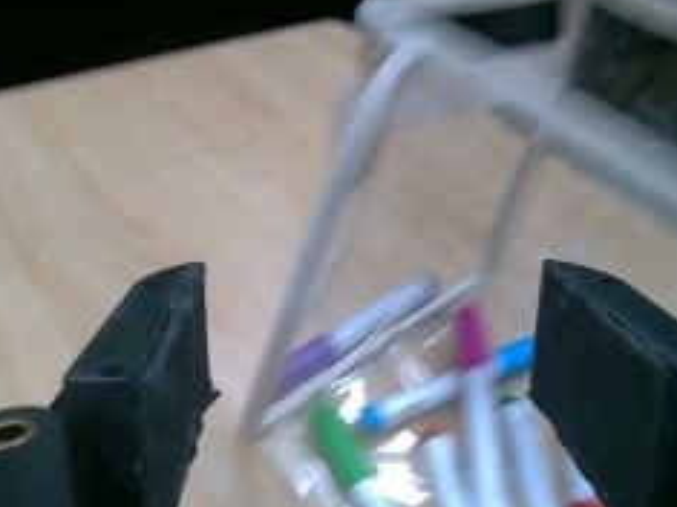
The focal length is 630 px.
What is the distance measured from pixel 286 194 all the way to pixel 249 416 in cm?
20.7

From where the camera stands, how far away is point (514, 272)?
0.438 meters

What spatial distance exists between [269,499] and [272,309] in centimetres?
12.1

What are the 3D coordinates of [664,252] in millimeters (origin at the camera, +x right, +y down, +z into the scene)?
(245, -1, 479)

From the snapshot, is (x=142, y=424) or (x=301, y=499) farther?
(x=301, y=499)

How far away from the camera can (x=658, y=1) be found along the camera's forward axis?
10.19 inches

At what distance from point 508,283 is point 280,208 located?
16.8 centimetres

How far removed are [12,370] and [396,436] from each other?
0.206 metres

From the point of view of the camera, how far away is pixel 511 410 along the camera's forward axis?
346 mm

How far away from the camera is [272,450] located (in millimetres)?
314

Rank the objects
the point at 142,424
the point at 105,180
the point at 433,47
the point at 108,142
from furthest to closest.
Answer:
the point at 108,142 → the point at 105,180 → the point at 433,47 → the point at 142,424

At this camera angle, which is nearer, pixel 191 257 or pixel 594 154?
pixel 594 154

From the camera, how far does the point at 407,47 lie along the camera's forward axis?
0.671ft

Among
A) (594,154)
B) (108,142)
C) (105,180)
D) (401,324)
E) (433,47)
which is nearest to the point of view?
(594,154)

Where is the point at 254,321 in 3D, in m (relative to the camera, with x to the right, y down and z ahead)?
(-0.051, 0.041, 0.374)

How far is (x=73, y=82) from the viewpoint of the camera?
1.780 feet

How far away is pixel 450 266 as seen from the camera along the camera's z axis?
1.424 feet

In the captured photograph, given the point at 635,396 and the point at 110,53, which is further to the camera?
the point at 110,53

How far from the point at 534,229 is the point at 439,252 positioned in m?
0.087

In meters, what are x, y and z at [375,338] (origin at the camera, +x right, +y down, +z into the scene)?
(0.022, 0.051, 0.373)

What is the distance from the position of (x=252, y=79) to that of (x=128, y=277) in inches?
10.79

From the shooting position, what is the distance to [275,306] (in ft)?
1.259

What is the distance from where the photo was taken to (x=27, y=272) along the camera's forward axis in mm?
377
